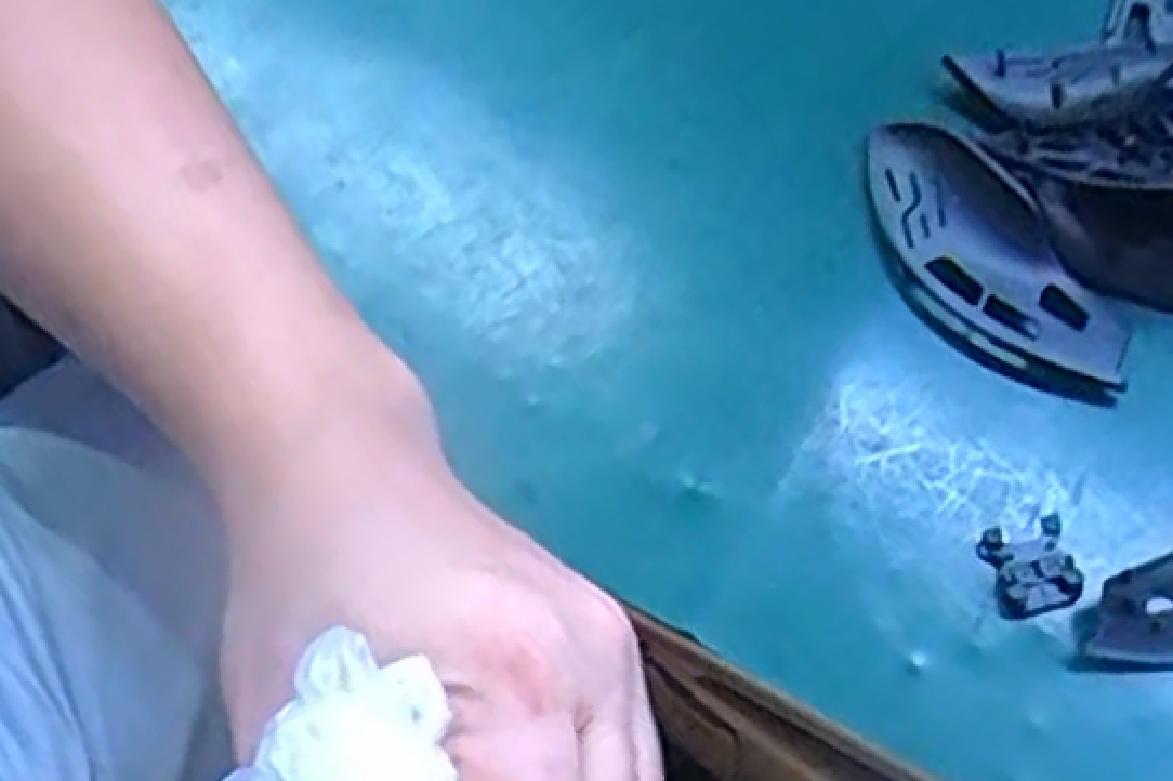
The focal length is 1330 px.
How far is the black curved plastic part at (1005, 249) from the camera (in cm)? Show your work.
Edge pixels: (884, 123), (1106, 401)
Real size ≈ 10.0 cm
Size in pixels = √((1106 − 884)² + (401 − 123)²) = 356 px
Distance from the camera = focal length × real size / size in pixels = 1330 × 10.0 / 356 = 37.4 cm
